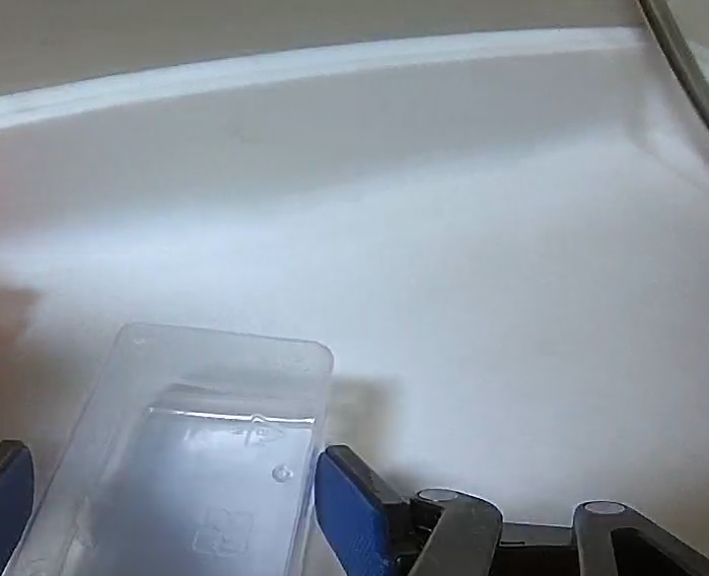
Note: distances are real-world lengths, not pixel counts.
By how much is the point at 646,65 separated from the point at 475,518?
1.079 ft

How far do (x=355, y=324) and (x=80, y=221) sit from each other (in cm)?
10.4

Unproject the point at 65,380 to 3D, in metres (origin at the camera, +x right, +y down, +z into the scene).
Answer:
(-0.083, 0.028, 0.207)

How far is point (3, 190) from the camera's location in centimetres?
23.5

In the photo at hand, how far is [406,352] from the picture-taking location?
23.4 centimetres

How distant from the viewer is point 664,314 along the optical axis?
10.27 inches

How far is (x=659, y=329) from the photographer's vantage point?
254 millimetres

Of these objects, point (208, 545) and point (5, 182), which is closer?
point (208, 545)

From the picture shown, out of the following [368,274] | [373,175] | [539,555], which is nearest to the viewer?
[539,555]

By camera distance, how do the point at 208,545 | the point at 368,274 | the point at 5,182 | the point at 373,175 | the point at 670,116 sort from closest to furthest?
the point at 208,545 → the point at 5,182 → the point at 368,274 → the point at 373,175 → the point at 670,116

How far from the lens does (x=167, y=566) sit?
126 mm

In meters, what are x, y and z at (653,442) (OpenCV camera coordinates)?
(0.092, 0.045, 0.212)

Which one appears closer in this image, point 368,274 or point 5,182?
point 5,182

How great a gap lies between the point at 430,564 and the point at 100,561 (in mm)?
71

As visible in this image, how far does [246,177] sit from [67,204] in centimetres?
6.8

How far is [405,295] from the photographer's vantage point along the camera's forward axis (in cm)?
25.7

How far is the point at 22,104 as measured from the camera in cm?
23.0

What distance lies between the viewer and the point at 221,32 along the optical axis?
10.09 inches

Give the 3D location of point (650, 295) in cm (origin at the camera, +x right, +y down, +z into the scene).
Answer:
(11.3, 0.3, 27.0)

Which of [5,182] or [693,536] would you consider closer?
[693,536]

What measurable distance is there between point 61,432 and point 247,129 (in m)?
0.132

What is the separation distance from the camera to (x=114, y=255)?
257 millimetres

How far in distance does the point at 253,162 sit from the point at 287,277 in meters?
0.050
